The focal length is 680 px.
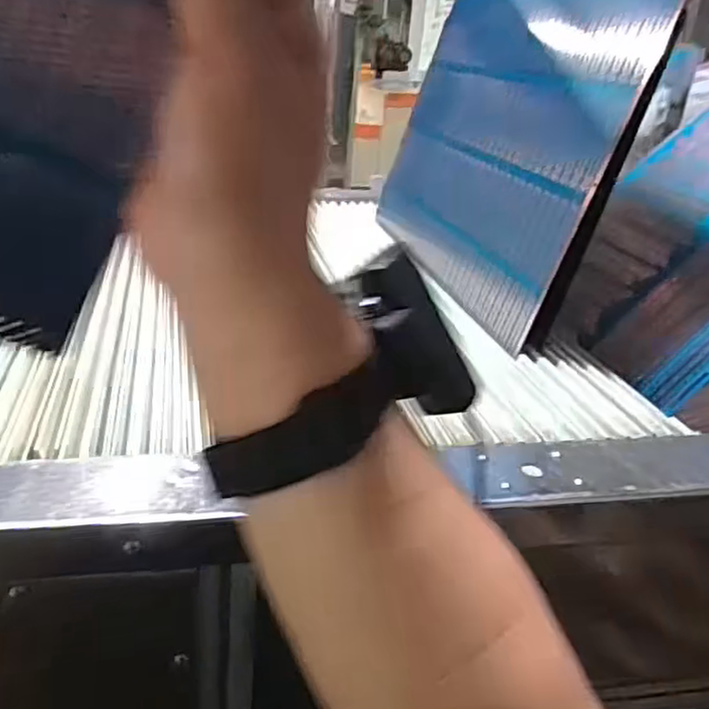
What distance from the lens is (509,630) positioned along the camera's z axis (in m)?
0.26

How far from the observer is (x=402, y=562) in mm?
239

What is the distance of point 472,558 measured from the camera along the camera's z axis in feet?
0.84

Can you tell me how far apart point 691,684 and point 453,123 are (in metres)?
0.62

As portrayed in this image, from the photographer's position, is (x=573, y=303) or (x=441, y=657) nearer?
(x=441, y=657)

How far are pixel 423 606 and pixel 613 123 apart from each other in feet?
1.46

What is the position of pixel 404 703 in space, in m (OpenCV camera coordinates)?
(0.017, 0.125, 0.245)

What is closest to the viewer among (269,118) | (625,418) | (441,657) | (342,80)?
(269,118)

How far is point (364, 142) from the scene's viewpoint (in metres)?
2.06

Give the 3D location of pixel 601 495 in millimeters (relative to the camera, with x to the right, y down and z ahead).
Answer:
(145, 84, 418)

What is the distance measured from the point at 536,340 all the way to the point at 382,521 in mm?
411

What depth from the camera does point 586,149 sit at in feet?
1.89

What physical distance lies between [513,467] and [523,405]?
0.11m

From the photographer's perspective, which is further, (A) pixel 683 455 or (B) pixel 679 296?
(B) pixel 679 296

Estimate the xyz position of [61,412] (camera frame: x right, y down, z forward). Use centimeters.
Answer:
(-20.0, 4.0, 44.9)

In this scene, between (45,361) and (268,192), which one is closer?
(268,192)

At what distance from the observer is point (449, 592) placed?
0.801 ft

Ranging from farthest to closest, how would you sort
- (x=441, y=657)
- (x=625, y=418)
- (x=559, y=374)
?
(x=559, y=374) → (x=625, y=418) → (x=441, y=657)

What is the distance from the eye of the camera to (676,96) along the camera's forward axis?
1448 mm

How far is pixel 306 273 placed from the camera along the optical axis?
227 mm

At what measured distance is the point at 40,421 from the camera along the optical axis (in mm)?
438

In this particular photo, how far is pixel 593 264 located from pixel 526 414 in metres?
0.24

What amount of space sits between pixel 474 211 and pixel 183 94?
56.7 centimetres
